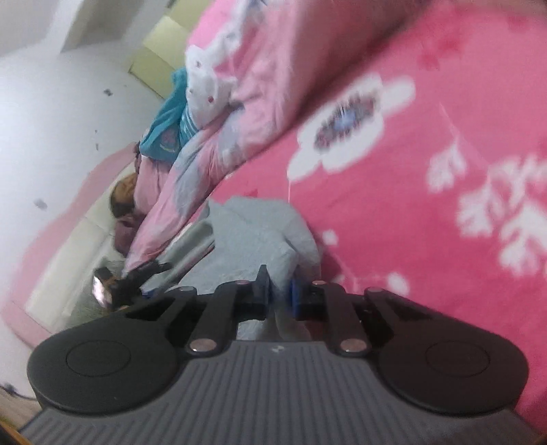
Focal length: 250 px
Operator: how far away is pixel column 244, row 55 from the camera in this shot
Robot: 62.3 centimetres
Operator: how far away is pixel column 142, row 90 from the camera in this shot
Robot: 202.7 centimetres
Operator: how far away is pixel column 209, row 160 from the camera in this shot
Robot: 78.2 centimetres
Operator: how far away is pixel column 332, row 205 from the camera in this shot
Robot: 25.8 centimetres
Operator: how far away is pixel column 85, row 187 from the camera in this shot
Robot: 121.9 centimetres
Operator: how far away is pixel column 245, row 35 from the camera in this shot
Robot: 58.8 centimetres
